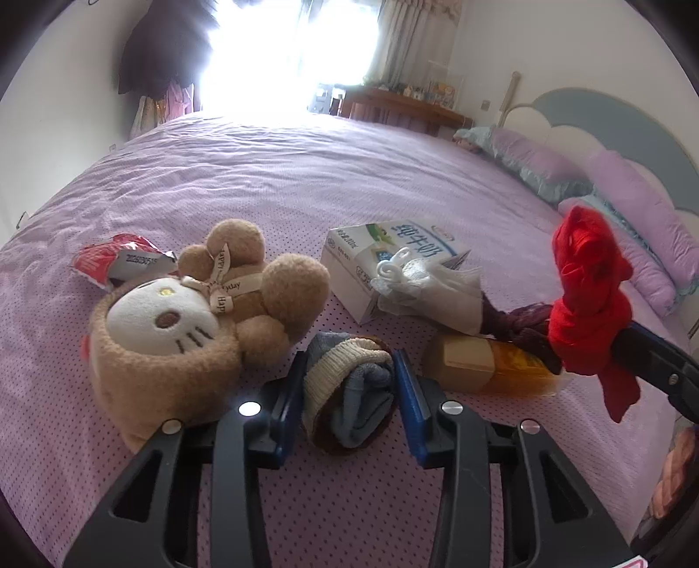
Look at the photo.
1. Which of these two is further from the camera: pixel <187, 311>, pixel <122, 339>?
Pixel <187, 311>.
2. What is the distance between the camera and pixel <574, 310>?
~7.6 cm.
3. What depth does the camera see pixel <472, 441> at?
~6.0 cm.
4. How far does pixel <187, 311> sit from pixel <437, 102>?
~255.9 cm.
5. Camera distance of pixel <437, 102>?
~184.0 cm.
